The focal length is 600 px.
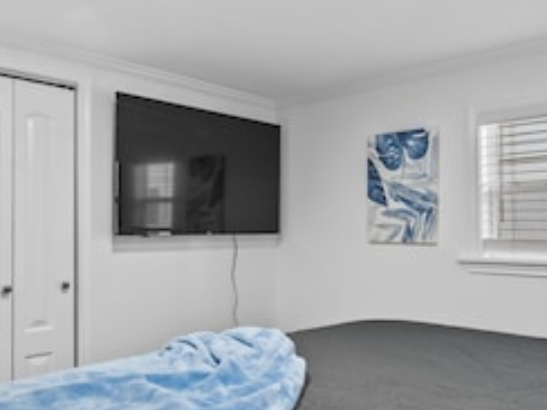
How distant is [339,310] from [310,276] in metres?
0.34

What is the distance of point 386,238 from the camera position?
388 centimetres

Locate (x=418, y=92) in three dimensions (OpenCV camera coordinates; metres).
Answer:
(0.88, -0.68, 3.83)

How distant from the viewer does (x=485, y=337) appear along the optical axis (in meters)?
2.87

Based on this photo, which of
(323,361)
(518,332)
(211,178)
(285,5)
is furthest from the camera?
(211,178)

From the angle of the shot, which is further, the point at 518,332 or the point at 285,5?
the point at 518,332

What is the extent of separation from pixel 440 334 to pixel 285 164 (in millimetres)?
2000

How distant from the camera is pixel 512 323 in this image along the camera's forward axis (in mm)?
3341

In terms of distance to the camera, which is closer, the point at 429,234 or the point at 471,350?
the point at 471,350

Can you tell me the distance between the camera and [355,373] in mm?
2039

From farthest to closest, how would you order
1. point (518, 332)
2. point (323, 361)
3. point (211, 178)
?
1. point (211, 178)
2. point (518, 332)
3. point (323, 361)

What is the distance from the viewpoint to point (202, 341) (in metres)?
2.00

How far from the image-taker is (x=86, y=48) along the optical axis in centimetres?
326

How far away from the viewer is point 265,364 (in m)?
1.81

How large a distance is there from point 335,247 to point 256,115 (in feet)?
3.69

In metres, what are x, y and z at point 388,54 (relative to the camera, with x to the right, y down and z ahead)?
(0.64, -0.84, 3.52)

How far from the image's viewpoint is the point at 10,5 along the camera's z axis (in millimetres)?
2661

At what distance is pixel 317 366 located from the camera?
2126 millimetres

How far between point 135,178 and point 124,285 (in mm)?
649

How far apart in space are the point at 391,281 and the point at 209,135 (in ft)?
4.98

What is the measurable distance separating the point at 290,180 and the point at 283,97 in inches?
23.7

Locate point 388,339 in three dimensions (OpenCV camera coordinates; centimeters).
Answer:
(53, 63, 275)
